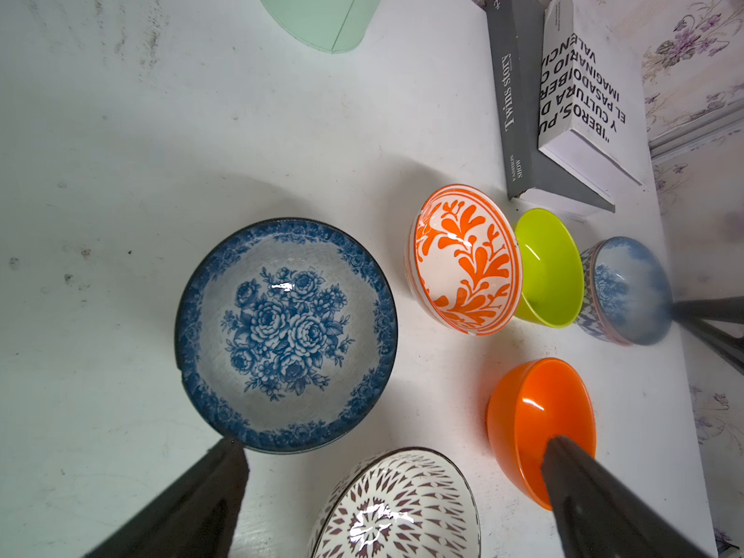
[request] Which is closer to the gripper's jaws: the plain lime bowl near <553, 291>, or the glossy blue-floral bowl near <286, 335>?
[reply] It's the glossy blue-floral bowl that's closer.
[request] The gripper must shift which way to line up with the plain orange bowl near <540, 403>, left or right?
[reply] My answer: right.
[request] How much more must the gripper move forward for its fingers to be level with the plain orange bowl near <540, 403>?
[reply] Close to 0.159 meters.
